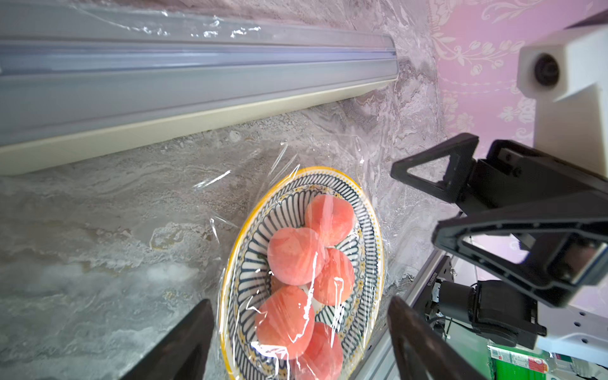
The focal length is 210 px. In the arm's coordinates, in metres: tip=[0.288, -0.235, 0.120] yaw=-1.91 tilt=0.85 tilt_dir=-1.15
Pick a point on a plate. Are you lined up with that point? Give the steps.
Plate: pixel (277, 212)
Where the gripper would land if it went straight down: (234, 267)
Offset right in the image: about 0.050 m
Offset up in the image: about 0.035 m
Image right, in the arm's axes = (cos(yaw), sin(yaw)) = (cos(-1.91), sin(-1.91)) = (-0.333, -0.943)
Image up, in the arm's axes = (-sin(yaw), cos(yaw)) = (0.943, -0.333)
Move = offset right * image right + offset up * image up = 0.050 * (-0.333, -0.943) + 0.035 * (0.943, -0.333) = (0.016, -0.059) m
Goal = tip + move = (0.288, -0.235) + (0.016, -0.059) = (0.304, -0.294) m
Distance to move = sqrt(0.016^2 + (-0.059)^2) = 0.061 m
Lined up (within 0.02 m)? 0.061 >= 0.02, so no
